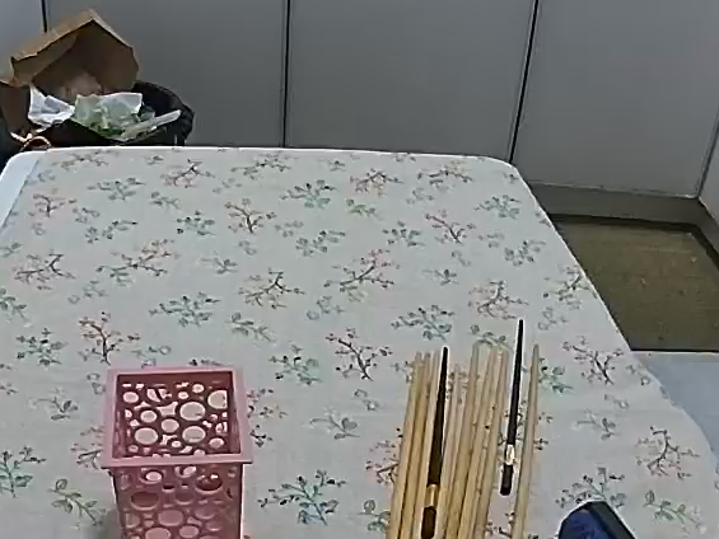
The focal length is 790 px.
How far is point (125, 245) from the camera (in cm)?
73.0
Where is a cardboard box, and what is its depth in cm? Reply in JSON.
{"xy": [84, 60], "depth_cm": 111.9}
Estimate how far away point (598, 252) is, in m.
1.319
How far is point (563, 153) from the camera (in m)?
1.304
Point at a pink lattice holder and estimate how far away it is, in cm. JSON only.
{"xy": [176, 432], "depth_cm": 46.9}
